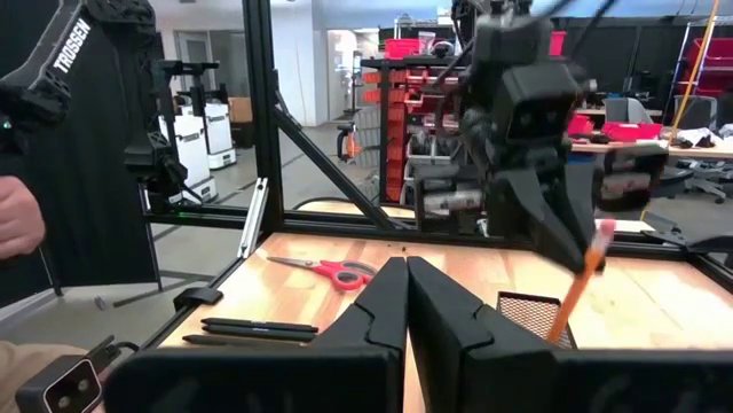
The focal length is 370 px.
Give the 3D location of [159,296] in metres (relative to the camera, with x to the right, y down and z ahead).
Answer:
(-1.067, 0.451, 1.879)

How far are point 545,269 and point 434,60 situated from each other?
1.682m

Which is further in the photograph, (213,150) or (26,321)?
(213,150)

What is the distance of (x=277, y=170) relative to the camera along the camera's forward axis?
0.677 m

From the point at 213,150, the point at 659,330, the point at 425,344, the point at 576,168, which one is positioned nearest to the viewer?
the point at 425,344

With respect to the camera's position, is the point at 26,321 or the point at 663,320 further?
the point at 26,321

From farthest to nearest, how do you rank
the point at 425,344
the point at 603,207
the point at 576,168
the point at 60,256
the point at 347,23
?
the point at 347,23 > the point at 60,256 > the point at 603,207 > the point at 576,168 > the point at 425,344

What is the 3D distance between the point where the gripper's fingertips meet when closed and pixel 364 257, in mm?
508

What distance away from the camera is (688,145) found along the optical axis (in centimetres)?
196.9

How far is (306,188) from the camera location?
322.2 centimetres

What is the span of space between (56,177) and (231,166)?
2.106 metres

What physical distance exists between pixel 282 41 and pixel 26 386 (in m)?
4.696

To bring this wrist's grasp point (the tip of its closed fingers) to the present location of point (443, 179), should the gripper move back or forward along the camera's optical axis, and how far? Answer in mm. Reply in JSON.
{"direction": "forward", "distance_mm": 173}

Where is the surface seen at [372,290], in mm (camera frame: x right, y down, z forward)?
(1, 18, 80)

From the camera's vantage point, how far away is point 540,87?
0.819ft

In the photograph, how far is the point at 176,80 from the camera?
3.267 m

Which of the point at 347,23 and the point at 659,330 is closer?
the point at 659,330

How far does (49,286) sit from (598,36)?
460.6 centimetres

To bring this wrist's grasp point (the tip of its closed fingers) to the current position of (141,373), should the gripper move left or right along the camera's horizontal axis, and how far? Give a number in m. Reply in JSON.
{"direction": "left", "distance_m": 0.032}

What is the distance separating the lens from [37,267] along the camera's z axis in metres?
1.827

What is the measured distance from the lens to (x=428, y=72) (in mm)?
2100

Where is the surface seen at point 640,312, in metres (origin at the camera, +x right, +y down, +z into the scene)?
(0.352, 0.135, 0.474)

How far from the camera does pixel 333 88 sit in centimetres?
460.1

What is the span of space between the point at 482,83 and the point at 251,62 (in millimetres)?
439

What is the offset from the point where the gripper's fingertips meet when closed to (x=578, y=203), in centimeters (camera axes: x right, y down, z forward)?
(12.9, -2.2, 13.4)

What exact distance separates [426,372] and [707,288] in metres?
0.654

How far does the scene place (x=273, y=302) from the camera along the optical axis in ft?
1.618
